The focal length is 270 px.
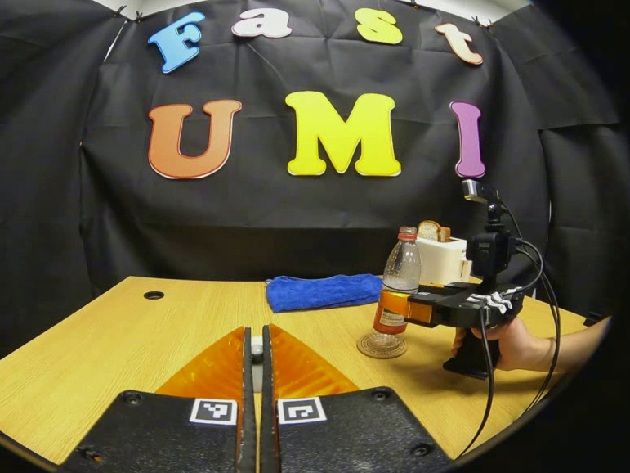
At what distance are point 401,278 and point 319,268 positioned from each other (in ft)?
1.264

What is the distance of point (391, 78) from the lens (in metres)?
0.656

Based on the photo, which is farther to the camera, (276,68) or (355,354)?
(276,68)

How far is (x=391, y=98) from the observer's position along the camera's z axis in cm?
66.2

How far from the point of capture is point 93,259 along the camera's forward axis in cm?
56.6

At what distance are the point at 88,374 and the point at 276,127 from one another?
2.465 feet

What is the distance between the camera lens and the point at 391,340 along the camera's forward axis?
375mm

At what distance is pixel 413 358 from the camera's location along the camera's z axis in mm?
345

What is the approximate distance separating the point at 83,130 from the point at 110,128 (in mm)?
105

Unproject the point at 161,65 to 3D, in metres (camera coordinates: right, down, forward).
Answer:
(-0.492, -0.672, 0.581)

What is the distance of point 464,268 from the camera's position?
1.782ft

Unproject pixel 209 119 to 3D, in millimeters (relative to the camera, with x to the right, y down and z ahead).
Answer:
(-292, -385, 630)

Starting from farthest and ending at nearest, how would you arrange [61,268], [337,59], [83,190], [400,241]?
[337,59]
[83,190]
[61,268]
[400,241]

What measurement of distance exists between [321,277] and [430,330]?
360 mm

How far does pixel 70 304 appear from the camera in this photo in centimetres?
47.1

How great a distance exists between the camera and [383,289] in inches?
14.12

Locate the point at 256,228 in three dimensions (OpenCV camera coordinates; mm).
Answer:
(-149, -22, 655)

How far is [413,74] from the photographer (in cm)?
65.6

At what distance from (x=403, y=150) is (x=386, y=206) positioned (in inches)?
7.56

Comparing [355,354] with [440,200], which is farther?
[440,200]

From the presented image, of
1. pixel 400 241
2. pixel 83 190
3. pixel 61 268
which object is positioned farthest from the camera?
pixel 83 190

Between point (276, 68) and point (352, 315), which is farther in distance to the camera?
point (276, 68)

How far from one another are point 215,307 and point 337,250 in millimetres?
359
